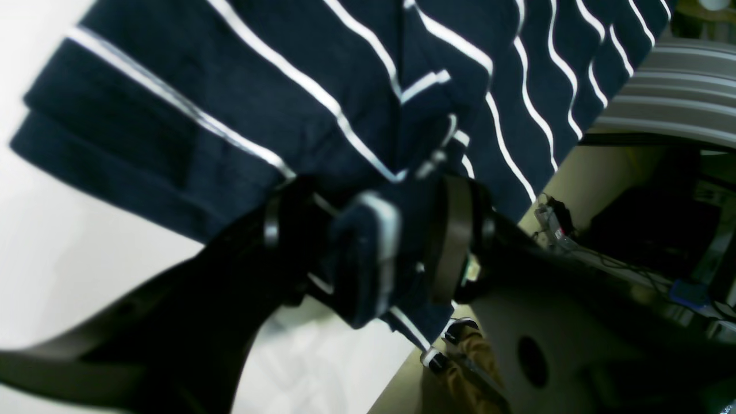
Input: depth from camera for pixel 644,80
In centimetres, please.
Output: 25.7 cm
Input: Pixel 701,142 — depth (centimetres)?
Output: 24.4 cm
